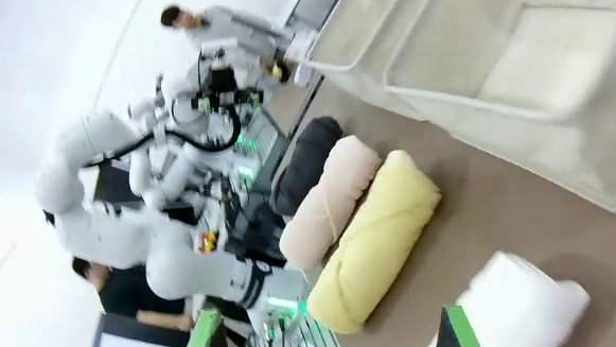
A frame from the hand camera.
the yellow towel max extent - 21.6 centimeters.
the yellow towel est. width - 7.7 centimeters.
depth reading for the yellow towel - 42.6 centimeters.
